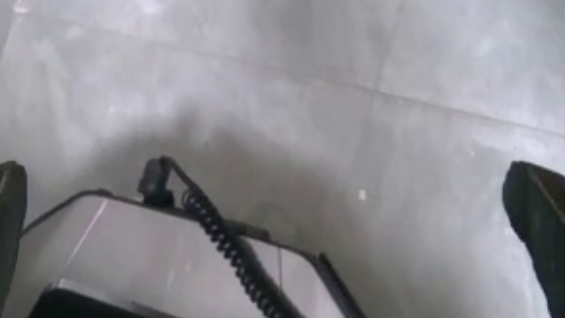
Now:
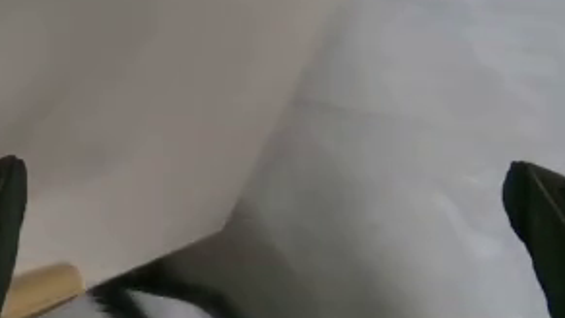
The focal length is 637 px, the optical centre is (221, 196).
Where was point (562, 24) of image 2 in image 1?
out of view
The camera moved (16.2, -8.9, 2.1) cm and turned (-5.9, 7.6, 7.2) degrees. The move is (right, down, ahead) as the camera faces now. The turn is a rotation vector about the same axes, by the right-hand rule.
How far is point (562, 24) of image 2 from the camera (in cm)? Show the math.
Same point in image 1: out of view, so can't triangulate
Estimated depth ≈ 64.9 cm
